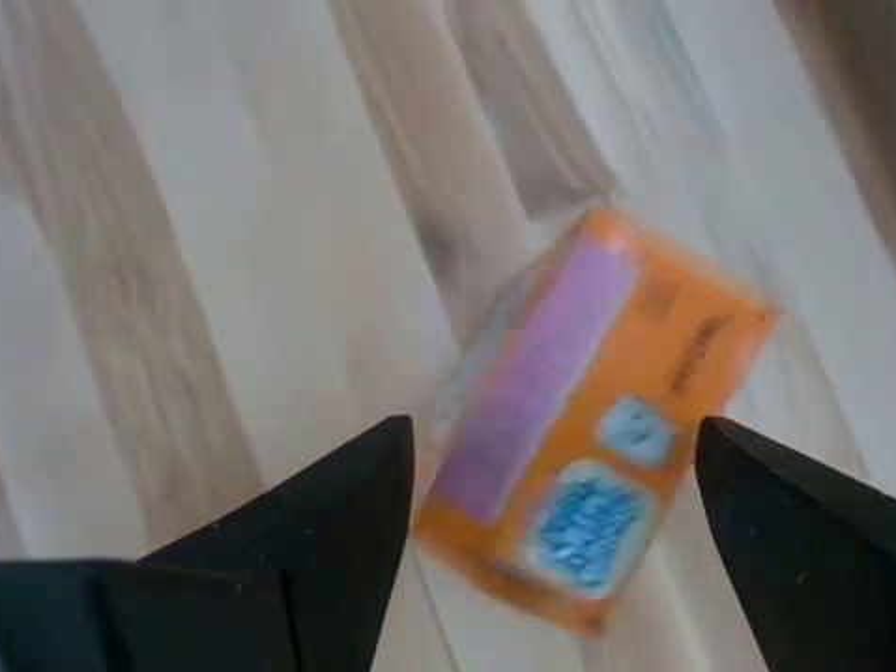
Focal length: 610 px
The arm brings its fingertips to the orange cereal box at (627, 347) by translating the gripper 0.5 inches right, 0.6 inches up and 0.4 inches forward.
